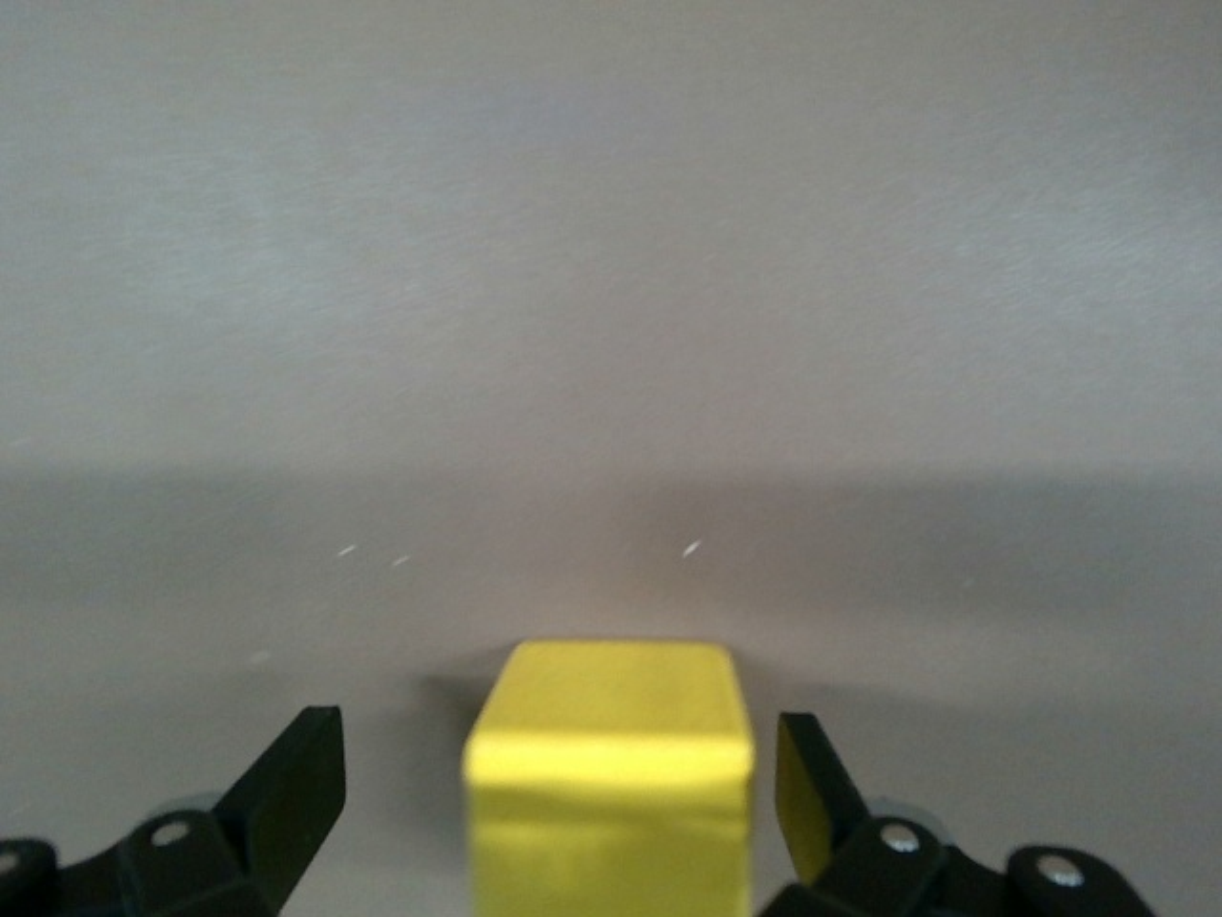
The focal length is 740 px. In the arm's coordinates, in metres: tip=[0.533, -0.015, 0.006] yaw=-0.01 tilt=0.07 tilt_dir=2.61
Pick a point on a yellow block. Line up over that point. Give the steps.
Yellow block: pixel (608, 759)
Spot straight below the gripper: (567, 730)
Offset right in the picture ~ 0.012 m
Offset up in the picture ~ 0.013 m (measured in the arm's xy plane; from this camera angle, the point appears below the landing spot)
Picture right, in the arm's axes = (cos(yaw), sin(yaw)) = (cos(-0.01), sin(-0.01)) = (1.000, -0.010)
Picture up, in the arm's axes = (-sin(yaw), cos(yaw)) = (0.010, 1.000)
Move = offset right * picture right + offset up * picture up = 0.012 * (1.000, -0.010) + 0.013 * (0.010, 1.000) = (0.012, 0.013) m
Target = tip + move = (0.533, -0.015) + (0.012, 0.013) = (0.545, -0.002) m
Length of the move = sqrt(0.012**2 + 0.013**2) = 0.018 m
Lined up before the move (within 0.02 m)? 0.018 < 0.02, so yes
